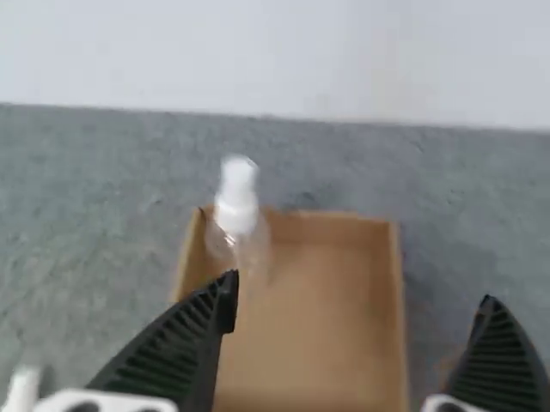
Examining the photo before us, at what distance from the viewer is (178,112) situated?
50.8 cm

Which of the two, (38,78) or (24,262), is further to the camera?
(38,78)

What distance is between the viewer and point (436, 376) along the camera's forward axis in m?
0.33

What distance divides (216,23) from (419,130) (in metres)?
0.28

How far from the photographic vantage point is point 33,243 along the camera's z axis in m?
0.39

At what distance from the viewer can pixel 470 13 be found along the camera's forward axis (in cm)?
39.2

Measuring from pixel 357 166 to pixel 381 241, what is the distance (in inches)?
5.00

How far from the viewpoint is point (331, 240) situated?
1.293ft

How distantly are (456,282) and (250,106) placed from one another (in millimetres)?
324

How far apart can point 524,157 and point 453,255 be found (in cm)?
19.0

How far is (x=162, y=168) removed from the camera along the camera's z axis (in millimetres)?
454

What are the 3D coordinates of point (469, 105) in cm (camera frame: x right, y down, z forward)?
(23.8, -12.9, 49.4)

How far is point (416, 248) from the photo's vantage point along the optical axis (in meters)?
0.40

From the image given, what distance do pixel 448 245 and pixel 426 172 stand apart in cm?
9.7

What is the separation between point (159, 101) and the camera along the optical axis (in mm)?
507

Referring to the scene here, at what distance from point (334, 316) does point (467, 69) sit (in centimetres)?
32.2

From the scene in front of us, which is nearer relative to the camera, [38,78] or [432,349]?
[432,349]

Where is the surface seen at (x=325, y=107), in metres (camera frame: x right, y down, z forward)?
(0.057, -0.131, 0.511)

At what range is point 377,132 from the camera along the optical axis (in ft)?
1.62

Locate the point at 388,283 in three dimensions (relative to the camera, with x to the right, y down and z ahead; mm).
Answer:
(92, 67, 338)
